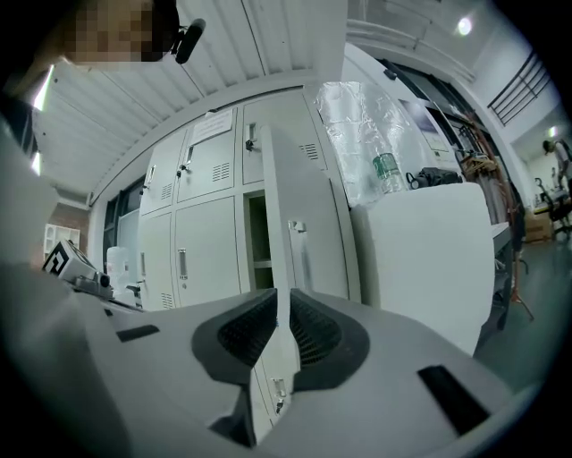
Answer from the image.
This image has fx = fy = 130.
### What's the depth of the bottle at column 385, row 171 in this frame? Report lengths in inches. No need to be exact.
Around 12 inches.

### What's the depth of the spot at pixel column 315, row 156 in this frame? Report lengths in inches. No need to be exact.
Around 15 inches.

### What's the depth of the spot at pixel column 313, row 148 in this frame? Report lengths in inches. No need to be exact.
Around 15 inches.

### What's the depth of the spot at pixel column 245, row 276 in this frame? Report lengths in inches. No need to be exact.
Around 14 inches.

